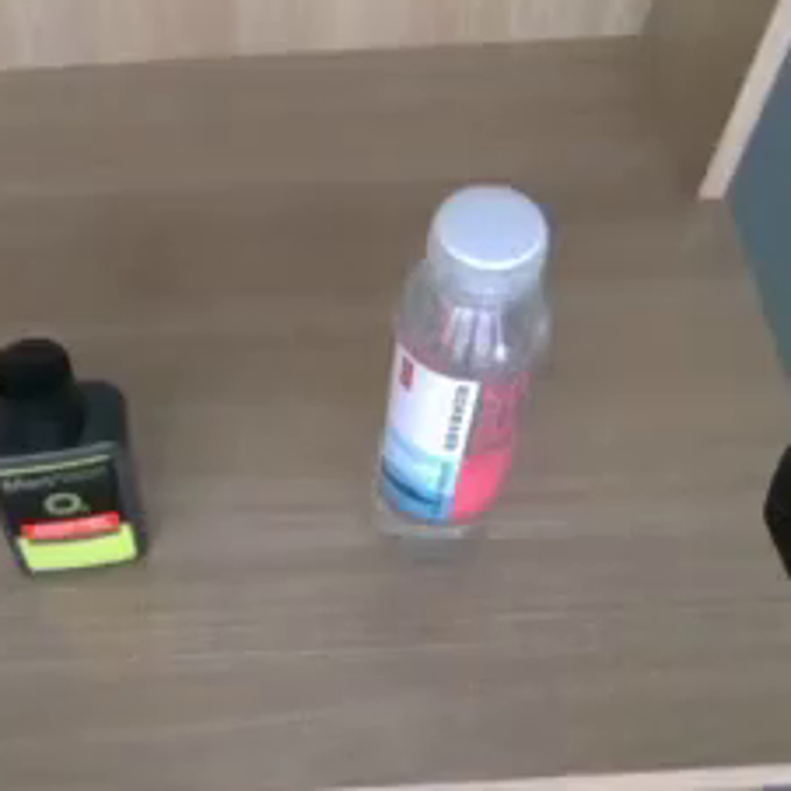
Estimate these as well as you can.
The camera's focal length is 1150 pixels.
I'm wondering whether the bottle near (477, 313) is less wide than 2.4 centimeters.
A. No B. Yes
A
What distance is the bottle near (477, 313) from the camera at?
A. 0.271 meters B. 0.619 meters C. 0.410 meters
C
